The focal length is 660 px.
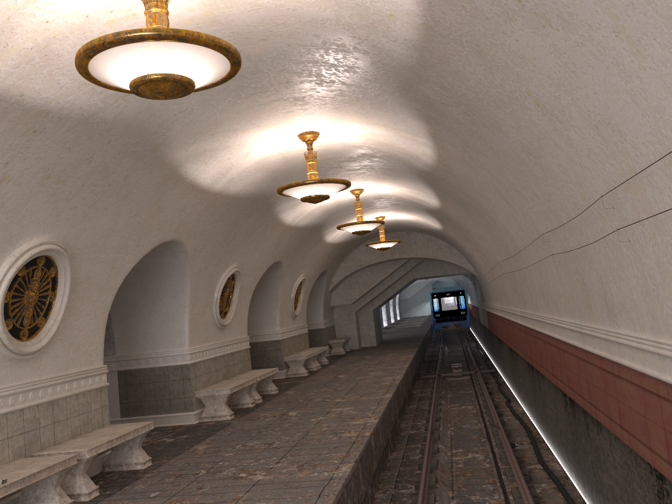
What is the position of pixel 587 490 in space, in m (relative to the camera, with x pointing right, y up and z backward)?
(3.04, -2.87, -7.97)

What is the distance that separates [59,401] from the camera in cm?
728

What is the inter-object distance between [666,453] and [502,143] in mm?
2911

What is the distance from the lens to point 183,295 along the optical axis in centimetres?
1087

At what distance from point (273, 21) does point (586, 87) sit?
2.77 metres

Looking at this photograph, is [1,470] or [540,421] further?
[540,421]

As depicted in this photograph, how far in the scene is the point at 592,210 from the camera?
15.6 feet

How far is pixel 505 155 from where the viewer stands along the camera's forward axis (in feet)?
20.5

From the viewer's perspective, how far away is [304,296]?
19.6 metres

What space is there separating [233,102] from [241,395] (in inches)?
260

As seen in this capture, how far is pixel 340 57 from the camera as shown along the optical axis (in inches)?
235

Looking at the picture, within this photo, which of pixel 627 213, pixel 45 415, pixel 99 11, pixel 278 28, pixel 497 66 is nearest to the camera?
pixel 627 213

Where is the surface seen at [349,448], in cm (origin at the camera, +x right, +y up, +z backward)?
(15, -228, -769)

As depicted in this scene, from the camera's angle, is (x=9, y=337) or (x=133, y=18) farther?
(x=9, y=337)

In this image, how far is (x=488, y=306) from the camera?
71.1 feet

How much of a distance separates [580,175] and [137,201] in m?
5.32

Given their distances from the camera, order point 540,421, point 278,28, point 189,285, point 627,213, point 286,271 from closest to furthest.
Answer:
point 627,213
point 278,28
point 189,285
point 540,421
point 286,271

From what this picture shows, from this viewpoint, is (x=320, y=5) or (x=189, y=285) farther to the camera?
(x=189, y=285)

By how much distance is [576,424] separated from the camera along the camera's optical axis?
26.8ft

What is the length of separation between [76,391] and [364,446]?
3.38m

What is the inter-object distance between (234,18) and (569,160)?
2809 mm

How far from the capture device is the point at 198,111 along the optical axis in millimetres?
7072

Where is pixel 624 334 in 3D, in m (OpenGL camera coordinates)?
(2.13, -0.61, -4.87)
